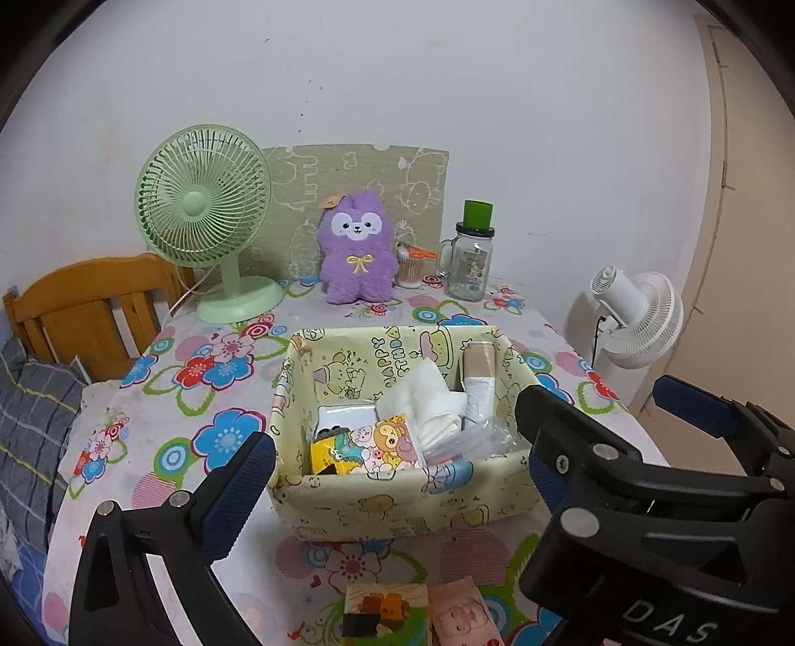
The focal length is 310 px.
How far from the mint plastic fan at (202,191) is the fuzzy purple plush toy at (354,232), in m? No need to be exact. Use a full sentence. The 3D distance between the fuzzy purple plush toy at (354,232) and the mint plastic fan at (202,191) comes to 0.27 meters.
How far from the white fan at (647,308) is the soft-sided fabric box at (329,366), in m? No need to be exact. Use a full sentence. The 3D distance between the soft-sided fabric box at (329,366) and the white fan at (647,308) comes to 0.77 meters.
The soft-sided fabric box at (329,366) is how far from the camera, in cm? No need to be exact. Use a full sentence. Along the camera's viewing axis, the soft-sided fabric box at (329,366) is 27 centimeters out.
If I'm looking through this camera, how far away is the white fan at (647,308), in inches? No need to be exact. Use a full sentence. The white fan at (647,308) sits 23 inches from the camera.
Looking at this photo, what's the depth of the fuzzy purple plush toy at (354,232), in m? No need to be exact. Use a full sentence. Measured from the camera, the fuzzy purple plush toy at (354,232) is 0.50 meters away.
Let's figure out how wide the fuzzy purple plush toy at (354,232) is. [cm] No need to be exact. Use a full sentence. Measured across, the fuzzy purple plush toy at (354,232) comes to 12 centimeters.
